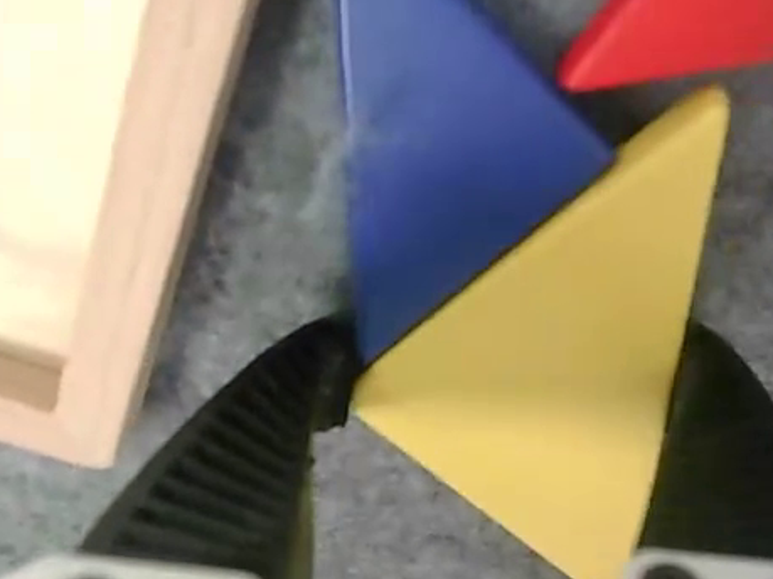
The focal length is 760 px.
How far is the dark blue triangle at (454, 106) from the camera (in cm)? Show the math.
Actual span ≈ 2.7 cm
Edges: (345, 114), (563, 99)
Apparent span = √((563 − 345)² + (114 − 99)²) = 219 px
Depth = focal length × actual span ÷ apparent span = 760 × 2.7 ÷ 219 = 9.4 cm
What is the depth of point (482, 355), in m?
0.107
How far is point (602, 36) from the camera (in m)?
0.090
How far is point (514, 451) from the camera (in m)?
0.115
